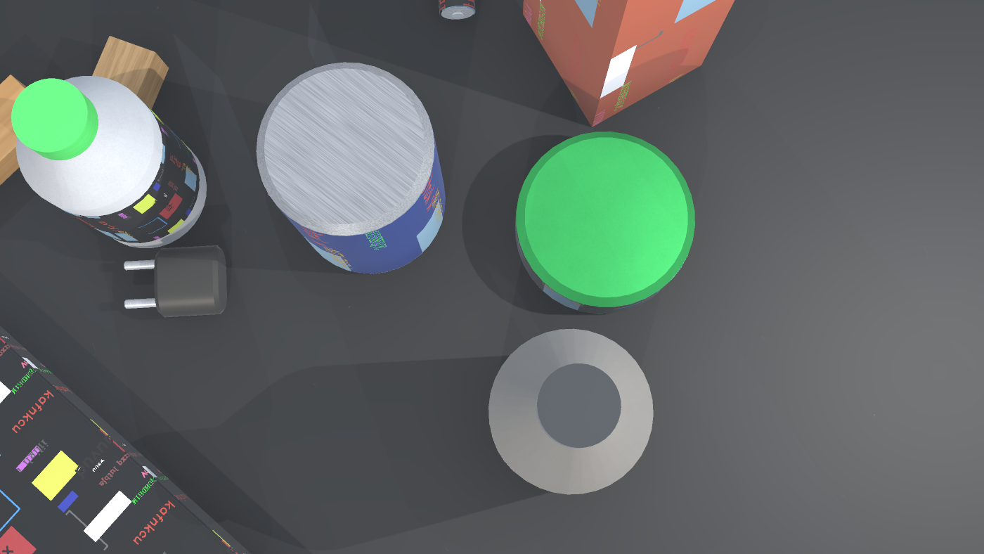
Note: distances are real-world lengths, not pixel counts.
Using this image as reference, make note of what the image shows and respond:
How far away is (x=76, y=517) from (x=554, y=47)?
31.9 cm

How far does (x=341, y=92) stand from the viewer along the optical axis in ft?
1.623

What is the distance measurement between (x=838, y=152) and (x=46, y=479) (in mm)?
417

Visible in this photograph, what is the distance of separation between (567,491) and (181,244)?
247 mm

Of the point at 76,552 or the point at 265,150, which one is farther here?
the point at 76,552

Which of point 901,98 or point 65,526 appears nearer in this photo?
point 65,526

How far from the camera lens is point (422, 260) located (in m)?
0.595

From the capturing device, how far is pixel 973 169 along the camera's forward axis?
0.601 metres

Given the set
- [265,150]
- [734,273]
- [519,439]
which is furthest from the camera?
[734,273]

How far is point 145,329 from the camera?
0.591m

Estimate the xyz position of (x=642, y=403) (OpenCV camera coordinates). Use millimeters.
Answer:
(59, 49, 466)

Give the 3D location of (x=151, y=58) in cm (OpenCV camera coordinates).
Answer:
(-16.7, -10.7, 58.6)

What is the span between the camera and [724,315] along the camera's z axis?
1.937ft

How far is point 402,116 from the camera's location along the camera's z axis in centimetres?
49.3

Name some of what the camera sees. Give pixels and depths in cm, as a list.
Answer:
- can [353,166]: 49.0 cm
- plug [185,281]: 57.2 cm

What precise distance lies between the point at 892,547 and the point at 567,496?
0.158 meters

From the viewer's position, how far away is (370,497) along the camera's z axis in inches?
22.76

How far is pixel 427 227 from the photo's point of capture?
556 millimetres
